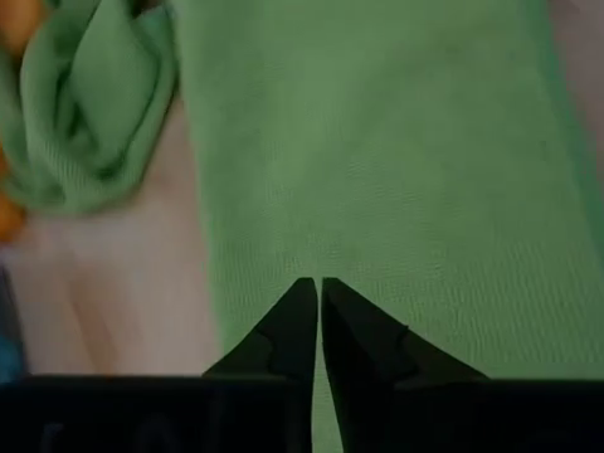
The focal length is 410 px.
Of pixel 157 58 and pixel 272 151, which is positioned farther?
pixel 157 58

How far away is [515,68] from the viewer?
0.484 feet

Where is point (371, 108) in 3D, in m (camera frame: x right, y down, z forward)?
(0.029, -0.049, 0.170)

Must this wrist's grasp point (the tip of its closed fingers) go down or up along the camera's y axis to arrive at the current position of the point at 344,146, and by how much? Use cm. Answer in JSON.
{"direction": "up", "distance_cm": 5.4}

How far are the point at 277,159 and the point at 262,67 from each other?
0.149 feet

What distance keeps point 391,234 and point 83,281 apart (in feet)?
0.63

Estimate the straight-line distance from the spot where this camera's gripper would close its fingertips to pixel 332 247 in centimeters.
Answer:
6.3

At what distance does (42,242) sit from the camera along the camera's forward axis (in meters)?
0.27

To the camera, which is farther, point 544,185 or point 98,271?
point 98,271

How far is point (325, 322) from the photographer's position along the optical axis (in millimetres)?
93

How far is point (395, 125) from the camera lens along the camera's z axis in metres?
0.17

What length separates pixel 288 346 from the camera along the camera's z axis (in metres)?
0.07

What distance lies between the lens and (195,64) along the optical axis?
0.19m

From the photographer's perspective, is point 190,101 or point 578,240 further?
point 190,101

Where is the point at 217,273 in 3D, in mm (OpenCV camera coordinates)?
(-40, 22, 188)

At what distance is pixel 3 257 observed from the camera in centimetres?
28.8

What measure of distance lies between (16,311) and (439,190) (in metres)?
0.29

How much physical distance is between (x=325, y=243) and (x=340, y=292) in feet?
0.26

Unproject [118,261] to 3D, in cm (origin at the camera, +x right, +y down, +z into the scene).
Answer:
(-10.6, 2.0, 23.1)

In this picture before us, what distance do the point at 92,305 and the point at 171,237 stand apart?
0.07 metres

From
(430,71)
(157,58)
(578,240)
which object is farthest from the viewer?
(157,58)

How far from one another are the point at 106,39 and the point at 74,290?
14.8 cm

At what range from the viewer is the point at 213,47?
0.19 metres

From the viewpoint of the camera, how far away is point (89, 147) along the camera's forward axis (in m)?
0.22

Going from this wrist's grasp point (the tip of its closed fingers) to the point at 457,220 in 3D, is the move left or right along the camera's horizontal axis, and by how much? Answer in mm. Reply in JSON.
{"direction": "right", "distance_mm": 51}

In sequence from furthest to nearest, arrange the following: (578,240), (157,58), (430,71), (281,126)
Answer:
(157,58) > (281,126) > (430,71) > (578,240)

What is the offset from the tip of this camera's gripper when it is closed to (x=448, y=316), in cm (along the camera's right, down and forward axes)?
(4.7, 1.3, 4.0)
